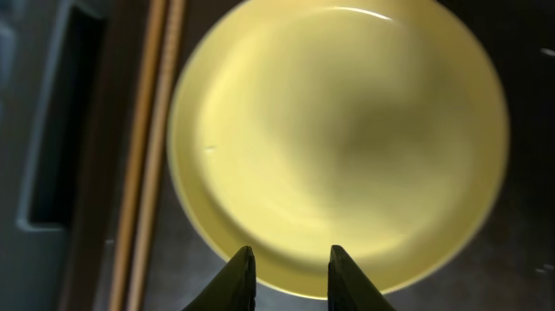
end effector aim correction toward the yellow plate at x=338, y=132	3.1 centimetres to the right, 1.2 centimetres up.
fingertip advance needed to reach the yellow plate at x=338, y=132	10.4 centimetres.
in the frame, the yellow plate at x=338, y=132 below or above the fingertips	Above.
